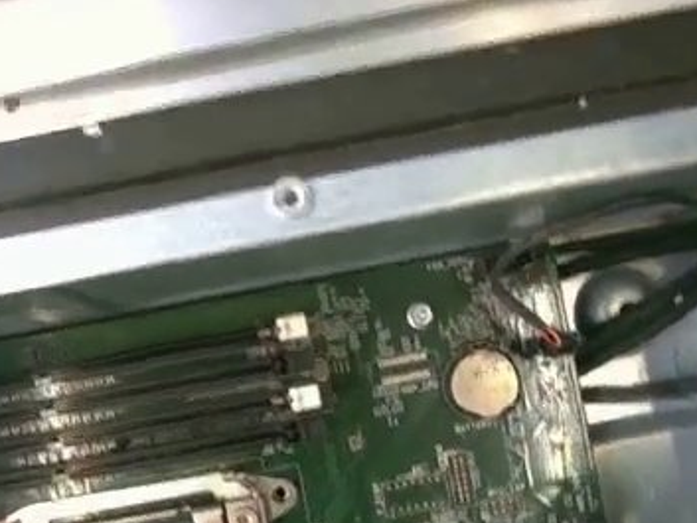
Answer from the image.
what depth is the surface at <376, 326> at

Around 24.6 cm.

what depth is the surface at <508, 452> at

Around 24.5 cm.

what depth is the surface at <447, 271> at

Around 25.1 cm.

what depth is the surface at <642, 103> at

Around 10.2 cm.

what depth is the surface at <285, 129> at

Around 9.6 cm.

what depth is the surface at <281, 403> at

Around 23.6 cm.

